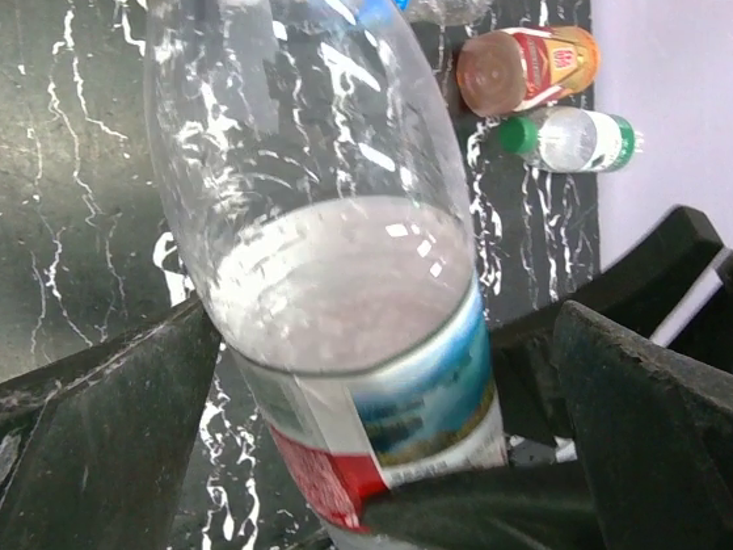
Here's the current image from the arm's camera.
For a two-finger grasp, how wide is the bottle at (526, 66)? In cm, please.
6.3 cm
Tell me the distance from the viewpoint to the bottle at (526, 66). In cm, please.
44.4 cm
